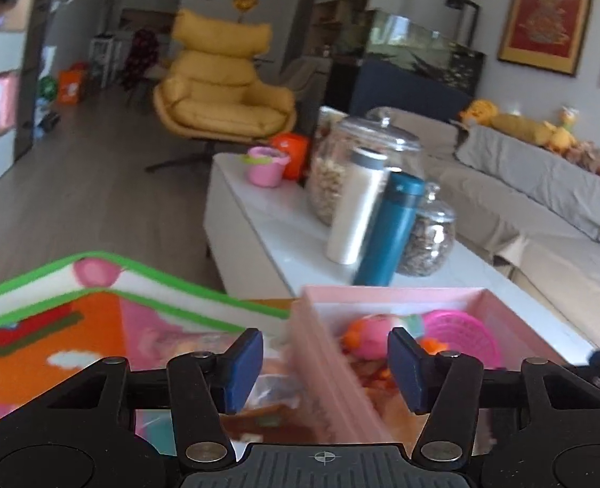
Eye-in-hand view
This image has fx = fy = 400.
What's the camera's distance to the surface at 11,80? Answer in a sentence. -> It's 1.52 m away.
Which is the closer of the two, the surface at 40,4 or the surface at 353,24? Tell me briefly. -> The surface at 40,4, it seems.
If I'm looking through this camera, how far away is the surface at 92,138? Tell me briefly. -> Approximately 2.53 m.
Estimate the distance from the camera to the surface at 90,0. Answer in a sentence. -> It's roughly 3.56 m from the lens.
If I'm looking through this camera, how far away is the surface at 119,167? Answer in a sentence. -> The camera is 2.14 m from the surface at 119,167.
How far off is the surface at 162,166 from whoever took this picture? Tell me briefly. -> Somewhere near 2.25 m.
